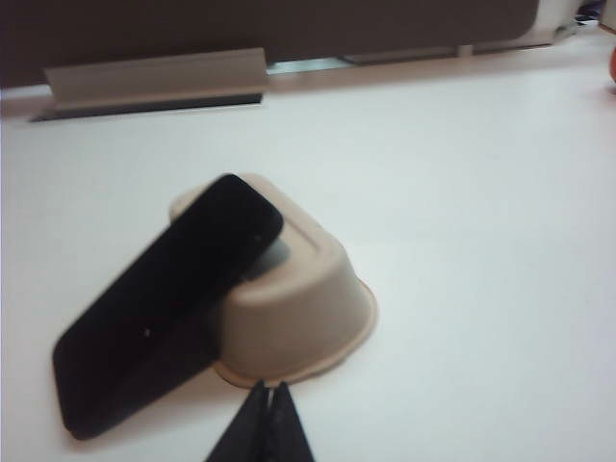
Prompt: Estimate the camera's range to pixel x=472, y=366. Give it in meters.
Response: Approximately 0.250 m

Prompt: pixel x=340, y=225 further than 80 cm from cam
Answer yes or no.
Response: No

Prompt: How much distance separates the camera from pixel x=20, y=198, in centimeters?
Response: Approximately 47.9 cm

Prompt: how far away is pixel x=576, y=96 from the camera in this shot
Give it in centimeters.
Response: Approximately 55.6 cm

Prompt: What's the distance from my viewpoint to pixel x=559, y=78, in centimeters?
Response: Approximately 61.9 cm

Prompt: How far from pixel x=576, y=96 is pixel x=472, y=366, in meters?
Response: Approximately 0.462 m

